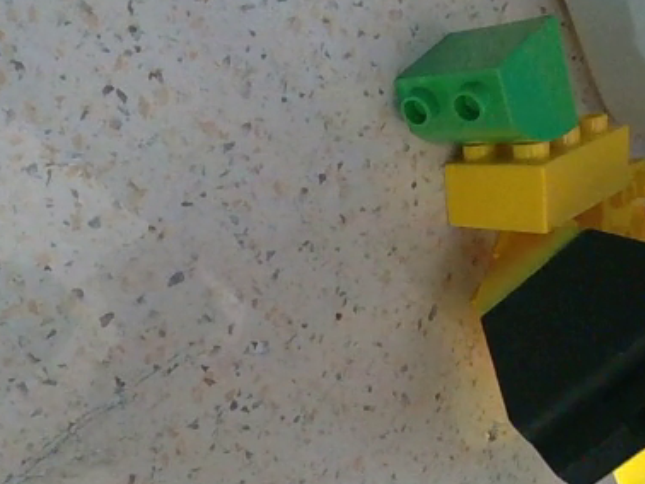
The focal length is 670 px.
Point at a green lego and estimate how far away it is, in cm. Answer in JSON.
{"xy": [490, 84], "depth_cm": 15.9}
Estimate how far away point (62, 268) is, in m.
0.14
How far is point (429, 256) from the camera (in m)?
0.20
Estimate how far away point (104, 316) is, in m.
0.14
